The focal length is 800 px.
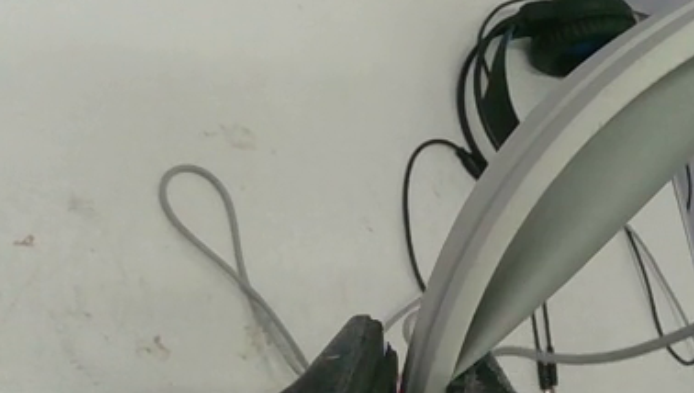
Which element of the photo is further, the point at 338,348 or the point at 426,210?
the point at 426,210

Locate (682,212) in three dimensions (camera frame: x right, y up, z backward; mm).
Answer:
(367, -16, -833)

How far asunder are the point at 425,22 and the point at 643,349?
36.0cm

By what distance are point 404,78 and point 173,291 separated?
28.0cm

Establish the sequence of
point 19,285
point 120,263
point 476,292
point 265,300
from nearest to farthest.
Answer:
point 476,292 < point 19,285 < point 120,263 < point 265,300

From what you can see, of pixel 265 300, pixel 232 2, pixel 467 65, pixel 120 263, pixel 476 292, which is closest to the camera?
pixel 476 292

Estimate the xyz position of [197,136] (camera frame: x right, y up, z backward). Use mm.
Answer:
(-99, 40, -560)

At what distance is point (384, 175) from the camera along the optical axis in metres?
0.632

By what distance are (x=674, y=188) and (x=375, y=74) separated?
392 mm

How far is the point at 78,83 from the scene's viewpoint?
0.529 meters

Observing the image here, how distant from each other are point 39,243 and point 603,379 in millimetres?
476

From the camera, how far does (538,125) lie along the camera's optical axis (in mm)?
119

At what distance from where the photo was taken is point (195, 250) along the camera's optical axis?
1.740ft

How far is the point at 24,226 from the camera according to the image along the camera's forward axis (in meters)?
0.482

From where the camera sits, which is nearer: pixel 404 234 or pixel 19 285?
pixel 19 285

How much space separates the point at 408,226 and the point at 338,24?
175 millimetres

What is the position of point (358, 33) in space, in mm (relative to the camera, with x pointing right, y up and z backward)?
(12, 133, -668)

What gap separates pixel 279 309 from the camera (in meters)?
0.546

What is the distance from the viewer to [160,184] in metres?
0.534

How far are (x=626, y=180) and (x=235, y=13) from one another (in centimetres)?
52.5

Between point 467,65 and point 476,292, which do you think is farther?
point 467,65

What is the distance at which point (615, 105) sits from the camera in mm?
113

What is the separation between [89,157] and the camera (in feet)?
1.693
